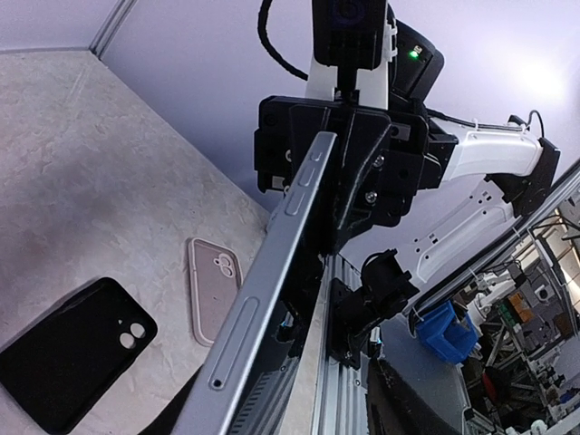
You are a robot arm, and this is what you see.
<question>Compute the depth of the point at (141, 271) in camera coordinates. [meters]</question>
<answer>Somewhere near 0.319 m.</answer>
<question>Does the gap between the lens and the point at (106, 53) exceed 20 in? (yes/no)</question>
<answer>Yes.</answer>
